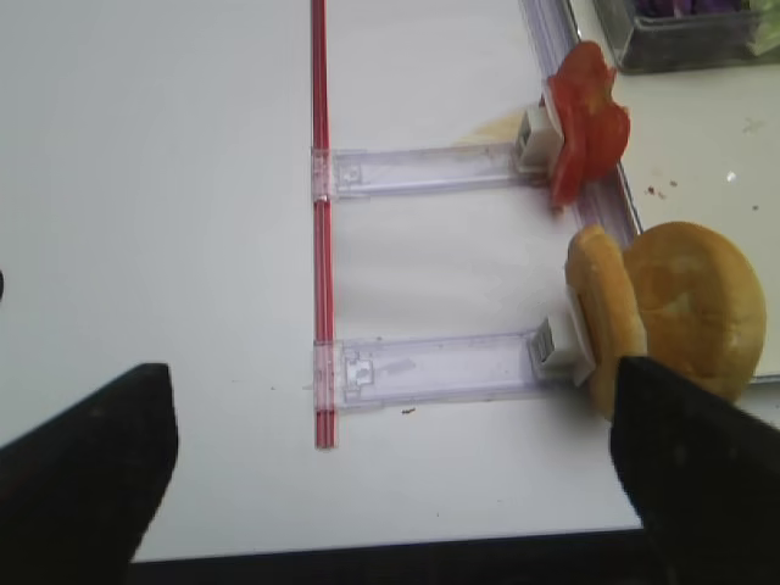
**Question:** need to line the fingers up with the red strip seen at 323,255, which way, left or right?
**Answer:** Left

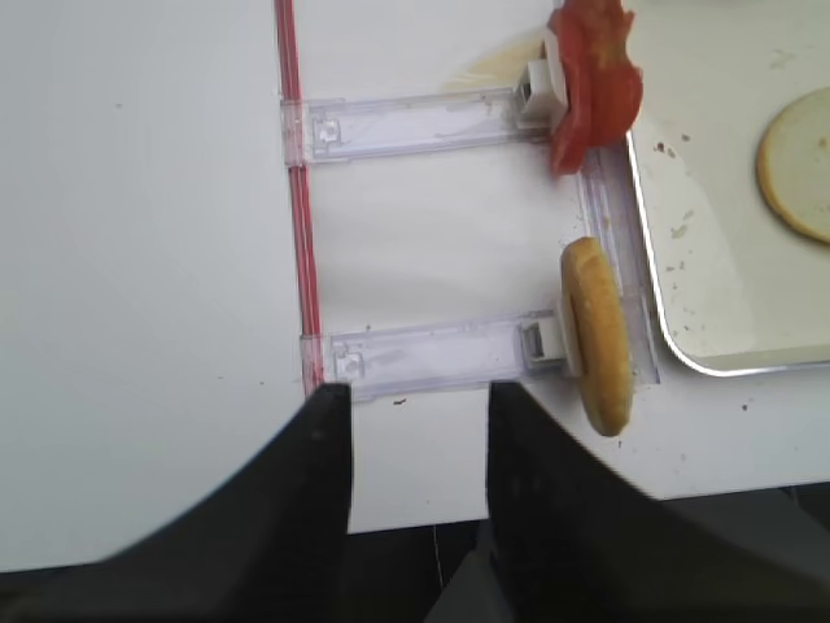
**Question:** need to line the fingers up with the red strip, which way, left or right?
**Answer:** Left

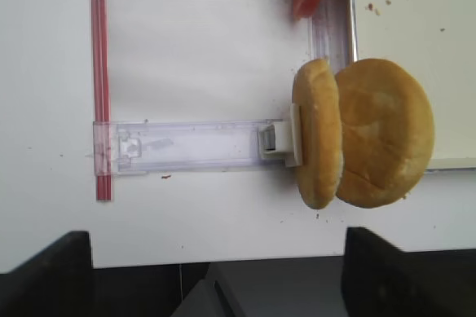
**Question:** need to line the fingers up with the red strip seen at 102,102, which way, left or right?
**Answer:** Left

